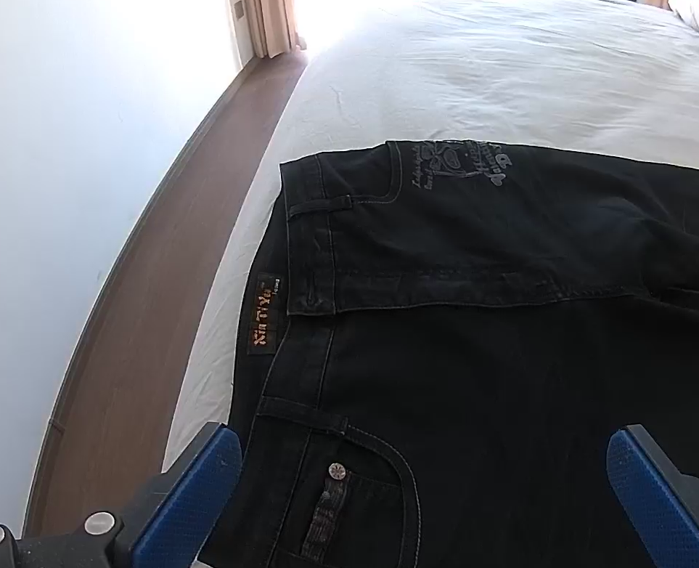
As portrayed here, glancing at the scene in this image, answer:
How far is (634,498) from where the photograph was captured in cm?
8.7

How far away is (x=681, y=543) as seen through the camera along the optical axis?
6.2 cm

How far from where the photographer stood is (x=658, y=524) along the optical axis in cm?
7.3

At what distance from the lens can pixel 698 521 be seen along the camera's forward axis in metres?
0.060

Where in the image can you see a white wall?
[1,196]

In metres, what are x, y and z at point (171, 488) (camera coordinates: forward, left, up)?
(0.087, 0.041, -0.044)

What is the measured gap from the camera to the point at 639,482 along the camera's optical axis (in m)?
0.085

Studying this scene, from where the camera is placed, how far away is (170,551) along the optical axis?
7.8 centimetres

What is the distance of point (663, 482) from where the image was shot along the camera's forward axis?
76mm

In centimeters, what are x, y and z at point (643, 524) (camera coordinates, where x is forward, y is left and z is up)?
(8.0, -6.9, -5.8)

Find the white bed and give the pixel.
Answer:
(509,72)

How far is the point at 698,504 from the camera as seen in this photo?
6.5cm
